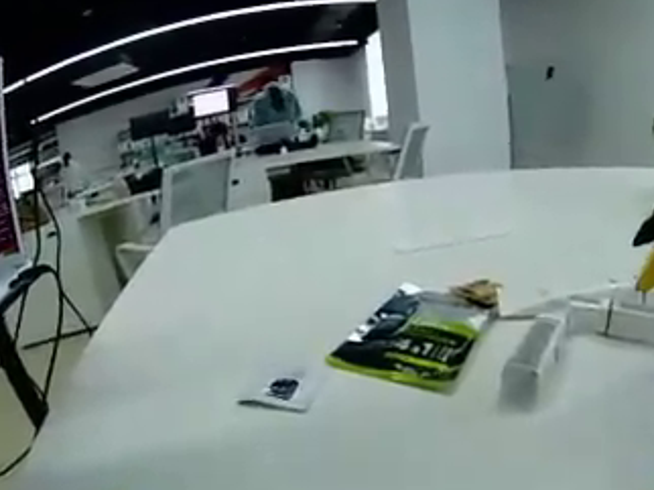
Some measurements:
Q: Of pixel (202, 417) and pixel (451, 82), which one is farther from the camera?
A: pixel (451, 82)
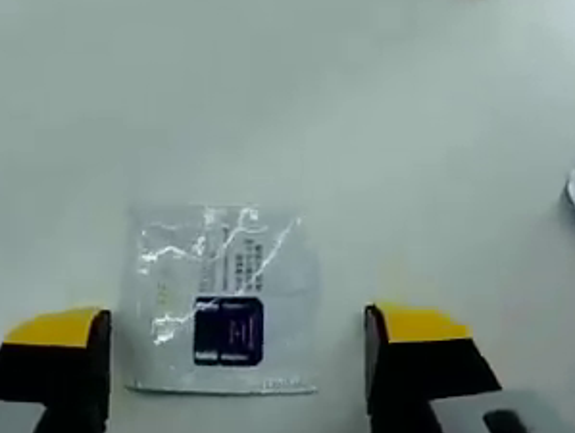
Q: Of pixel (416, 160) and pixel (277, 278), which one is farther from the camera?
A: pixel (416, 160)
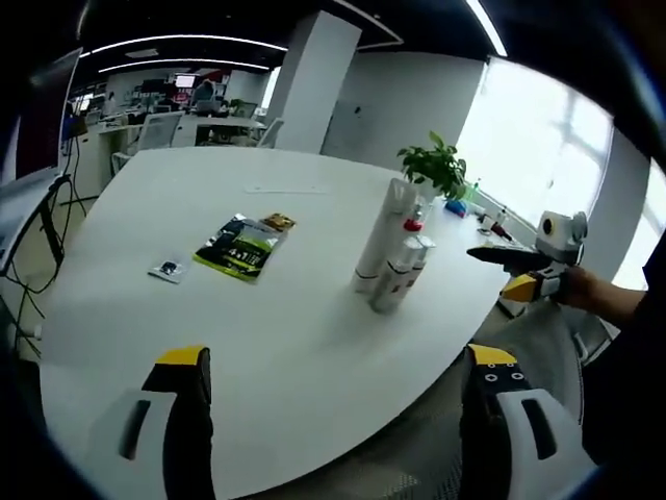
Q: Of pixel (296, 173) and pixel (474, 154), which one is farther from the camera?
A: pixel (474, 154)
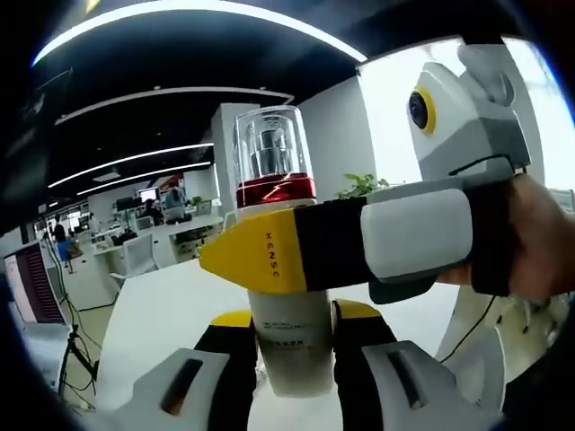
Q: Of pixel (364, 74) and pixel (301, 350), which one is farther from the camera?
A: pixel (364, 74)
